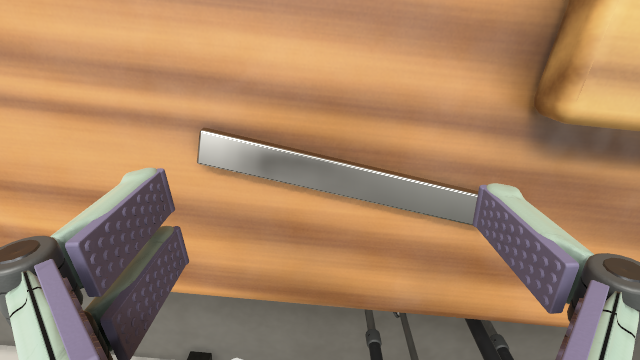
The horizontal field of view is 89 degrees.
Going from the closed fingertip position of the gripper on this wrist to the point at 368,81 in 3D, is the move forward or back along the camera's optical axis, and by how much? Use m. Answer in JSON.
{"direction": "forward", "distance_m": 0.062}

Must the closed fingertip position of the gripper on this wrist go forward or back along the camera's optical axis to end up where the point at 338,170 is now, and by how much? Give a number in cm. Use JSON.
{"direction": "forward", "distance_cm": 7.7}

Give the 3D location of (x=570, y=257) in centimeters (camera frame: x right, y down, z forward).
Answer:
(6.7, 2.1, 8.7)

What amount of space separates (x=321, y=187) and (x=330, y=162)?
0.02 meters

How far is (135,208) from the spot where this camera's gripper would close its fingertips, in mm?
68

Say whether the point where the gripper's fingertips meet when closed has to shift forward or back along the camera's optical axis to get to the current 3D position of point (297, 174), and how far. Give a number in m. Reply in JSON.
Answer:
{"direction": "forward", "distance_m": 0.078}

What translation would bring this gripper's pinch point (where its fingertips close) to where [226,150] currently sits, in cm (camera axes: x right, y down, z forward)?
(-6.1, -3.1, 7.3)

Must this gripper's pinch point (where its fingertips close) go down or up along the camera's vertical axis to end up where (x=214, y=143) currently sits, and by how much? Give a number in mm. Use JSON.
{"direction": "up", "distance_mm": 35}

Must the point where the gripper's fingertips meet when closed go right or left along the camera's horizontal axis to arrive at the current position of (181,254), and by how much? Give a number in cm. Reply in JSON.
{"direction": "left", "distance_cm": 6.0}

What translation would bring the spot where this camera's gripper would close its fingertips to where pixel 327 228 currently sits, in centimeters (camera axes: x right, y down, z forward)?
(0.3, 2.3, 10.4)

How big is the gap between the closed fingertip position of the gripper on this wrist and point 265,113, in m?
0.10

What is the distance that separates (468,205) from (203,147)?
17.7 cm

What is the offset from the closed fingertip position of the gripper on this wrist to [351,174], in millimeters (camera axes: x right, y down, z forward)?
(18, -16, 78)

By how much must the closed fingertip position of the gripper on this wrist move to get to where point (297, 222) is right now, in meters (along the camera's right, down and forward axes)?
(-0.019, 0.018, 0.102)

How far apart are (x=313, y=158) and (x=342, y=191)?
0.03 meters

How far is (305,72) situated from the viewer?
0.19m

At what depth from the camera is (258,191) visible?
0.23 m

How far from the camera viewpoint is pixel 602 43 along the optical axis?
0.15m

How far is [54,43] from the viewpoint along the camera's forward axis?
0.19 metres

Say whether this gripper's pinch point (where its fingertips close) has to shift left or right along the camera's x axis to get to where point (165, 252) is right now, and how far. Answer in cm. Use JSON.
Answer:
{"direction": "left", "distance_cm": 6.0}
